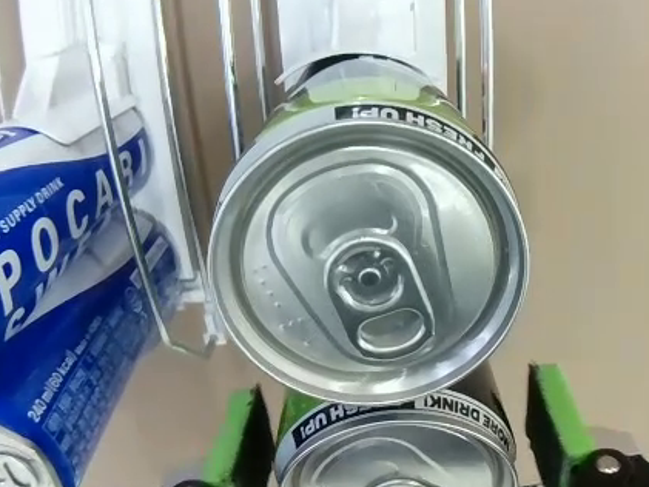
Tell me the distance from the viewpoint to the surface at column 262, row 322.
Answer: 3.9 inches
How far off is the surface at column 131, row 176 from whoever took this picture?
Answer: 8.4 inches
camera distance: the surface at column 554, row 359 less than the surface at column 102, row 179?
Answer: no
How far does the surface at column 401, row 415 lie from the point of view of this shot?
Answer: 4.1 inches
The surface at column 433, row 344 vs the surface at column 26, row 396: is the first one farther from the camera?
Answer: no
